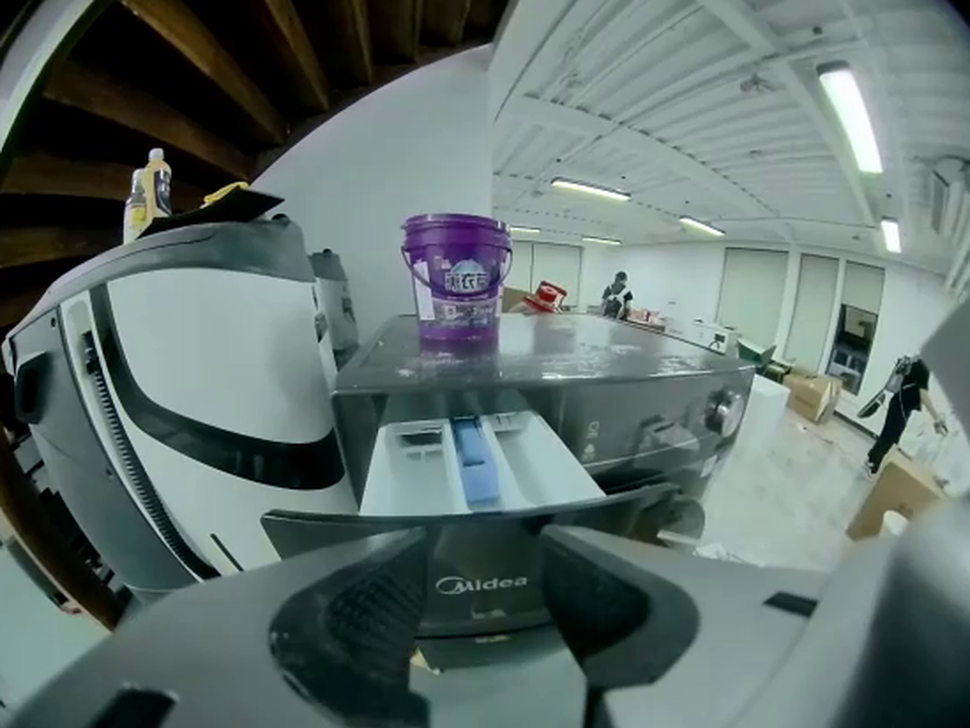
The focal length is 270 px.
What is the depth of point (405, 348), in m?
0.348
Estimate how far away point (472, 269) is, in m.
0.357
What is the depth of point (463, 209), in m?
1.460
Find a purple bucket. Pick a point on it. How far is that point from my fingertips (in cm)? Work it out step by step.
Where the fingertips would meet: at (499, 517), depth ≈ 11.0 cm
Purple bucket: at (458, 255), depth ≈ 34.3 cm
Forward = object depth - fingertip depth = 34.3 - 11.0 = 23.3 cm
Right of the fingertips ≈ -3.9 cm
Down from the fingertips ≈ -24.8 cm
Total distance = √(forward² + right² + down²) = √(23.3² + (-3.9)² + (-24.8)²) = 34.3 cm
